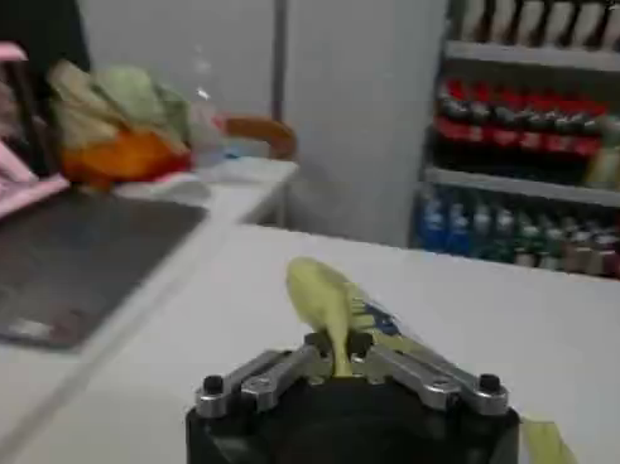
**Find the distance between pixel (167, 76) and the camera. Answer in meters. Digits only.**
1.973

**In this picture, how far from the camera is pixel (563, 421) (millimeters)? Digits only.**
344

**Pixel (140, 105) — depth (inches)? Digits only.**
31.6

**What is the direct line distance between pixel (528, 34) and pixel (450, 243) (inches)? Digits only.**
24.8

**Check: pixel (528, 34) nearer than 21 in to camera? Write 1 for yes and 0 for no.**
0

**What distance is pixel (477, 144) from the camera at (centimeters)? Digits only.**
123.3

